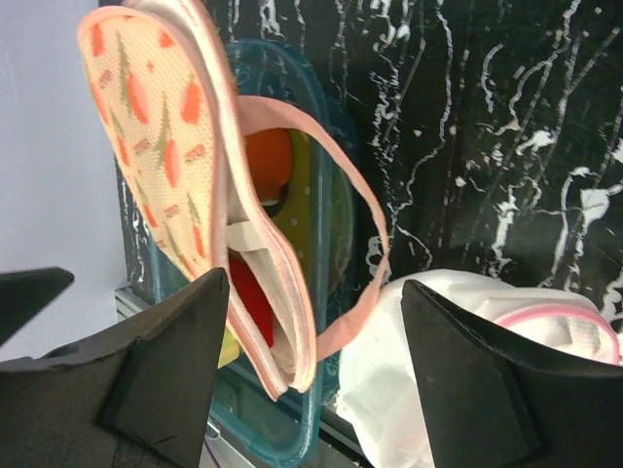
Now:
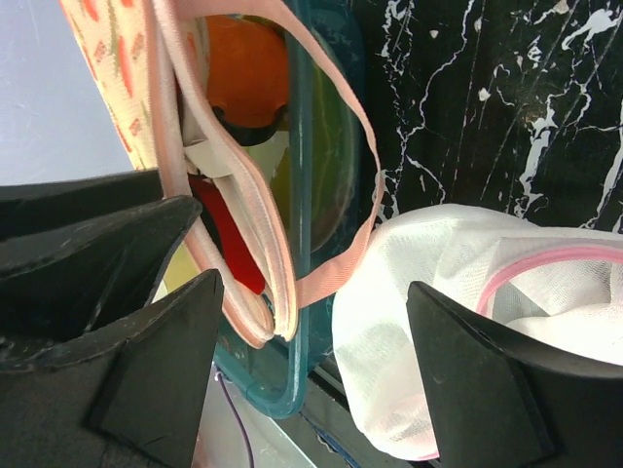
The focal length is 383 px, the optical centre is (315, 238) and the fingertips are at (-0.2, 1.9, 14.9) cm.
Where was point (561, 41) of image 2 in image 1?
[515, 148]
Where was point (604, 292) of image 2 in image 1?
[568, 341]
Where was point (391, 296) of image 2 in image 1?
[395, 347]
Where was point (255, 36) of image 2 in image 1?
[270, 135]
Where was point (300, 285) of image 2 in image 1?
[318, 341]
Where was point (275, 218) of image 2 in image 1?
[303, 286]
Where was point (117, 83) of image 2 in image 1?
[158, 173]
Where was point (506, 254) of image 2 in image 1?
[495, 312]
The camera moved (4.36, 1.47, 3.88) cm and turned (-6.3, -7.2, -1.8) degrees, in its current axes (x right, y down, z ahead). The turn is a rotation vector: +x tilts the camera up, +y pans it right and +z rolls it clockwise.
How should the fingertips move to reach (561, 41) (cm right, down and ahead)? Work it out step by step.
Match in image 1: (515, 148)
Lens distortion: small
With the camera's turn undone = (515, 148) rotated by (6.3, 7.2, 1.8) degrees = (593, 101)
Parallax in y = 101 - 41 = 60 px
Pixels from centre = 101 - 238 = -137 px
Depth = (focal length * move down - pixels from centre * move ahead) / parallax = (383 * 1.47 - (-137) * 3.88) / 60 = (563.01 - (-531.56)) / 60 = 1094.57 / 60 = 18.2 cm
Right of the camera ≈ 11.8 cm
Down from the camera ≈ -9.4 cm
From the fingertips = (right, down, depth) - fingertips = (11.8, -9.4, 18.2) - (-0.2, 1.9, 14.9) = (12.0, -11.3, 3.3) cm
Between the fingers? no
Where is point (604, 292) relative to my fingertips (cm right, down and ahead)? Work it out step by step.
Match in image 1: (568, 341)
Lens distortion: small
With the camera's turn undone = (568, 341) rotated by (6.3, 7.2, 1.8) degrees = (633, 314)
Parallax in x = 633 - 604 = 29 px
Pixels from centre = 633 - 315 = 318 px
Depth = (focal length * move right - pixels from centre * move ahead) / parallax = (383 * 4.36 - 318 * 3.88) / 29 = (1669.88 - 1233.84) / 29 = 436.04 / 29 = 15.0 cm
Right of the camera ≈ 11.5 cm
Down from the camera ≈ 2.2 cm
From the fingertips = (right, down, depth) - fingertips = (11.5, 2.2, 15.0) - (-0.2, 1.9, 14.9) = (11.7, 0.3, 0.1) cm
Between the fingers? no
